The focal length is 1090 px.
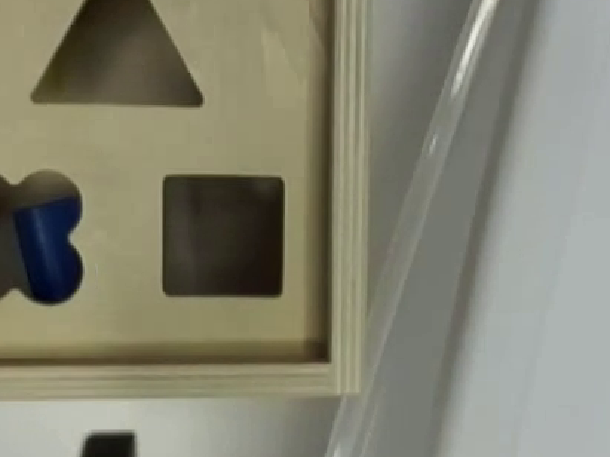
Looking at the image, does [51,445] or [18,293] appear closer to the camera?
[18,293]

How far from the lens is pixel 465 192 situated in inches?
13.73

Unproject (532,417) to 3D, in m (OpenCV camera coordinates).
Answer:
(0.071, 0.060, 0.343)

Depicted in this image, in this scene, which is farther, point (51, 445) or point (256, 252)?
point (51, 445)

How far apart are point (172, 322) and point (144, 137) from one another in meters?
0.05

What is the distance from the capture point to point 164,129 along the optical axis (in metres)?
0.31

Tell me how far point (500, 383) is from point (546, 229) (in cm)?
4.9

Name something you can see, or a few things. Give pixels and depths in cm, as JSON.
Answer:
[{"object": "wooden box", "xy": [120, 141], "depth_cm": 31.0}]

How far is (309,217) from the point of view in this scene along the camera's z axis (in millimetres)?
322

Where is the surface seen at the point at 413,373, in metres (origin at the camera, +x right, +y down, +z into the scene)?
(0.043, 0.059, 0.439)

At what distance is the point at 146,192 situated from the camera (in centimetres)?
31.2

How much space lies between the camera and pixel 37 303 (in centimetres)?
31.1

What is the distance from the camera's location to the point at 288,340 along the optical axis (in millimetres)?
322

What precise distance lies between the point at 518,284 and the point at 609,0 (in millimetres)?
87

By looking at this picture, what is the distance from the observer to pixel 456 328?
0.35 metres

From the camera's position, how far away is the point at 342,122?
320 mm

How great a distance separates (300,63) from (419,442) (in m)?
0.19
